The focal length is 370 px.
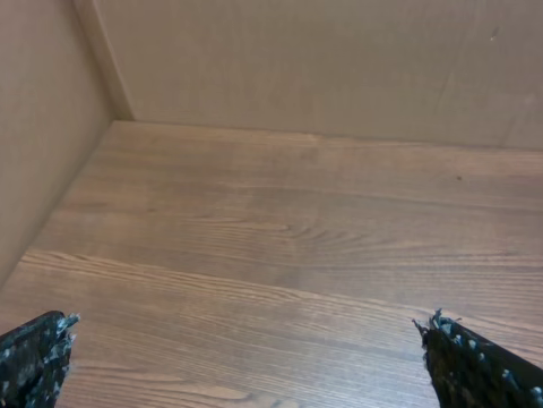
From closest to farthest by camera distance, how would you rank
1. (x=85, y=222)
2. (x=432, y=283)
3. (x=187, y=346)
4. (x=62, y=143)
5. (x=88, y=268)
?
1. (x=187, y=346)
2. (x=432, y=283)
3. (x=88, y=268)
4. (x=85, y=222)
5. (x=62, y=143)

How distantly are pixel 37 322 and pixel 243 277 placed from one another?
1.743 feet

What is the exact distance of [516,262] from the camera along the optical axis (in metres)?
0.60

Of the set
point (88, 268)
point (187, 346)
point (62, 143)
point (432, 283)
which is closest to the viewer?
point (187, 346)

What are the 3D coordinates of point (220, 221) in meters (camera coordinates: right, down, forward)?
(-0.096, 0.033, 0.678)

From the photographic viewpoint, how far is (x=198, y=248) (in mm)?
641

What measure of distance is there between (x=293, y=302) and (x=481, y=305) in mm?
278

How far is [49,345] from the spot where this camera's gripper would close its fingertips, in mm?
48

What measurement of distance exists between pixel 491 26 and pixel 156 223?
25.82 inches

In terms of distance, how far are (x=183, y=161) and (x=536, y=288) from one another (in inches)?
26.14

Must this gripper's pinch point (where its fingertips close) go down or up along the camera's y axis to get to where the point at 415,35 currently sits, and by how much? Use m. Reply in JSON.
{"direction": "up", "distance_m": 0.318}

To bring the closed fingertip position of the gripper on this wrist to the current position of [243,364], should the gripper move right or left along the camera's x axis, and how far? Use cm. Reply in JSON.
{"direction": "left", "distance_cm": 3.4}

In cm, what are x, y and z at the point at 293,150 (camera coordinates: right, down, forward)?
(4.6, -11.4, 78.9)

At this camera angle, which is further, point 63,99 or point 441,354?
point 63,99

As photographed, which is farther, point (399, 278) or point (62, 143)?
point (62, 143)

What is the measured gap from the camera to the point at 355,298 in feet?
1.88

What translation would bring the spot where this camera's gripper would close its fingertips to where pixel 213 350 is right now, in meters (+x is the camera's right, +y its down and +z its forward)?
(-0.080, 0.179, 0.435)

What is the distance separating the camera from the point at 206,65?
74.0 cm

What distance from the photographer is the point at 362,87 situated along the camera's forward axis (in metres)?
0.72

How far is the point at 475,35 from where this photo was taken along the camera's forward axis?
2.017 feet

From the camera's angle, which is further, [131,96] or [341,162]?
[131,96]

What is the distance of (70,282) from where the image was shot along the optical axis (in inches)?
23.97

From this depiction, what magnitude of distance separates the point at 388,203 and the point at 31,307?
64.4 cm

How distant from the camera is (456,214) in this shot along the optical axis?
2.180ft

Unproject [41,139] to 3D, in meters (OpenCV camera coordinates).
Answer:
(-0.442, -0.123, 0.680)

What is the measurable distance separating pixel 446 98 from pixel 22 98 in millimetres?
774

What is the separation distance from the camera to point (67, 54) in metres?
0.72
